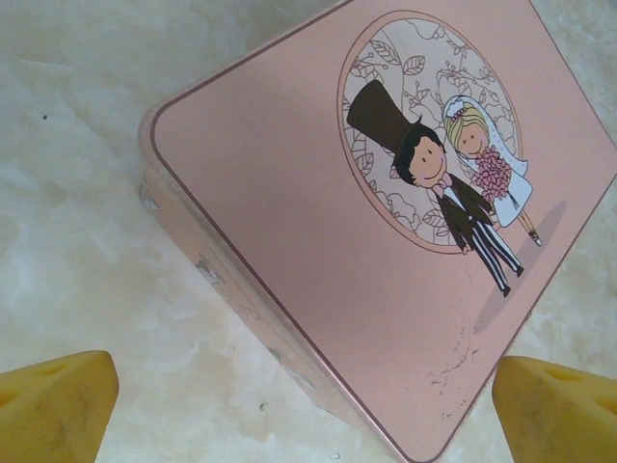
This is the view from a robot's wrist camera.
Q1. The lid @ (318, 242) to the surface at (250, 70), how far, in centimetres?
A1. 7.1 centimetres.

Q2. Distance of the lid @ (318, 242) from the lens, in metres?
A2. 0.147 metres.

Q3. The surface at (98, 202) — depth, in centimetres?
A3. 19.3 centimetres.

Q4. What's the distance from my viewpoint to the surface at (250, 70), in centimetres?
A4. 14.5 centimetres.

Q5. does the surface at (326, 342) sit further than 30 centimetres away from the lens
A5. No.

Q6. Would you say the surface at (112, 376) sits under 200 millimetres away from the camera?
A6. Yes.

